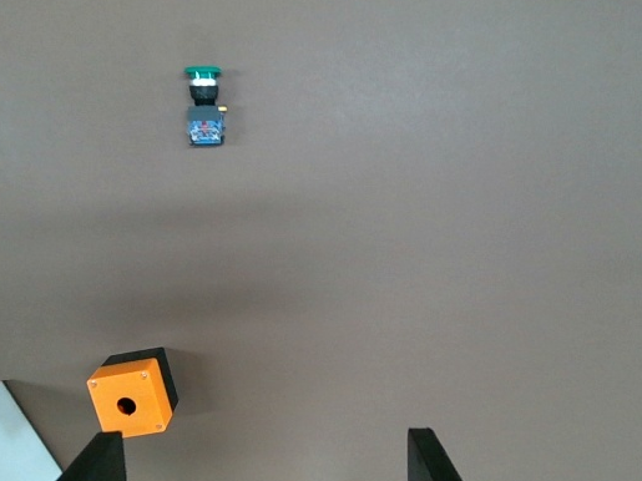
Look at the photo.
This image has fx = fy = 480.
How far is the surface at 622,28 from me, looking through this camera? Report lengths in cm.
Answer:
~51.1 centimetres
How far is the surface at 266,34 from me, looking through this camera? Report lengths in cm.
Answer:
~50.6 centimetres
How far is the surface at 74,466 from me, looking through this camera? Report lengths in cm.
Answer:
~12.1 centimetres
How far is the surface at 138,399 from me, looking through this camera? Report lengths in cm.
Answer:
~51.8 centimetres
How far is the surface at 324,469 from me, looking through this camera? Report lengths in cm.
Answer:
~61.7 centimetres
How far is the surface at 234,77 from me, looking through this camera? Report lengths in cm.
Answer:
~51.4 centimetres
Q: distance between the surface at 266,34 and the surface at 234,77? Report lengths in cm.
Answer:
~5.4 centimetres
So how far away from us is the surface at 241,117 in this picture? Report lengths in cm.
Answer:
~52.3 centimetres
